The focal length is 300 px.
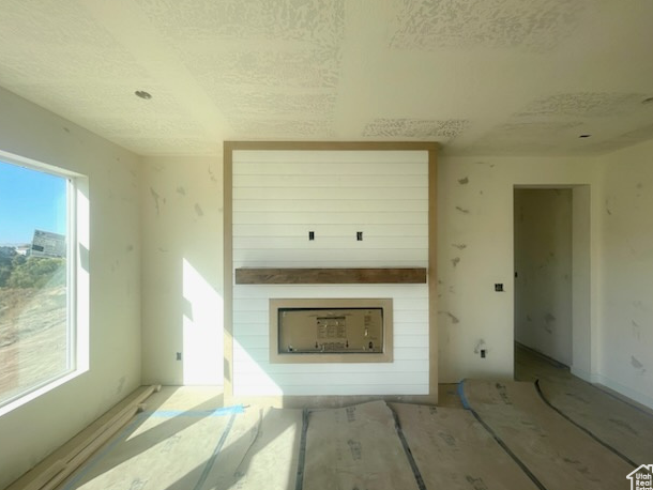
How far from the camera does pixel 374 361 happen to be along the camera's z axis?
274 centimetres

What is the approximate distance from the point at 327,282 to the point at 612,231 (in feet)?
9.98

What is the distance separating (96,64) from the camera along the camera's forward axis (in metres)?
1.58

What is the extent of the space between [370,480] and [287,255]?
179 centimetres

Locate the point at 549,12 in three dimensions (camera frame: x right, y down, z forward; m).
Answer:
(0.92, -0.96, 1.23)

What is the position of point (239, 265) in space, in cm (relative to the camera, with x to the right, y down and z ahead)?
(-81, 20, 276)

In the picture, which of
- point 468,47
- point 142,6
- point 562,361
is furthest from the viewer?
point 562,361

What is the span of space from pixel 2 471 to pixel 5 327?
2.80 ft

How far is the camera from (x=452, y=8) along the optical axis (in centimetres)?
121

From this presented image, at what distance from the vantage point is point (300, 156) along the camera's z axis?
9.15 ft

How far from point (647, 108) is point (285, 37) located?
8.33 ft

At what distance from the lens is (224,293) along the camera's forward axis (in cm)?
272

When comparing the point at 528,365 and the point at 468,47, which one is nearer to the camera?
the point at 468,47

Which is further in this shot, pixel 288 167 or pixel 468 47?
pixel 288 167

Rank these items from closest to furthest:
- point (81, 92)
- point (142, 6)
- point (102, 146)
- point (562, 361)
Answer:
point (142, 6), point (81, 92), point (102, 146), point (562, 361)

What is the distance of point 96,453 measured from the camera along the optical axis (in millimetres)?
2129

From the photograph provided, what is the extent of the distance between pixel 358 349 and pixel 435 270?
1.04 m

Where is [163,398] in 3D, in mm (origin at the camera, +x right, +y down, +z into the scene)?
(-1609, 1517, 2901)

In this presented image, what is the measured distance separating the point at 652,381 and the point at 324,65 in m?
3.86

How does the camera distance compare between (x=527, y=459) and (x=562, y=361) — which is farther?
(x=562, y=361)

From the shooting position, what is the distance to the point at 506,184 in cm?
326

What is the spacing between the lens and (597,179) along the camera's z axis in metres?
3.25

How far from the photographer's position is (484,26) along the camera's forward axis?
1.31m
